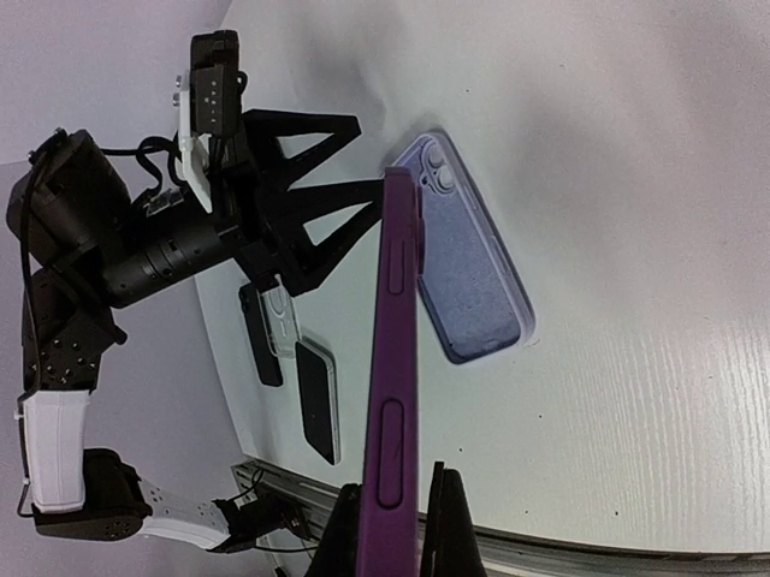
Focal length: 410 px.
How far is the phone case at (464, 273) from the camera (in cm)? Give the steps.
Actual size ~ 15.3 cm
Edges: (410, 144), (496, 350)
Apparent size = sqrt((496 - 410)**2 + (350 - 144)**2) = 223 px
Depth = focal length * actual size / apparent size = 410 * 15.3 / 223 = 28.1 cm
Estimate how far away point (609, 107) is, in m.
0.172
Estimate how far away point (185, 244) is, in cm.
22.5
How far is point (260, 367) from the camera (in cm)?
58.2
